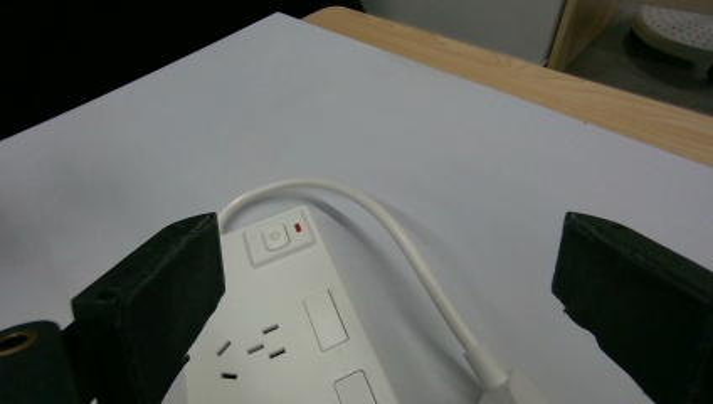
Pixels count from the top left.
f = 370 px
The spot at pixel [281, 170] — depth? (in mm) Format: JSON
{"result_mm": 284}
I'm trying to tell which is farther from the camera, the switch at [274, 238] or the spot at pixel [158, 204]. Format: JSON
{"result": "spot at pixel [158, 204]"}
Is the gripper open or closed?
It is open.
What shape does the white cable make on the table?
A curved arch.
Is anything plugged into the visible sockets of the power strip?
No, they are empty.
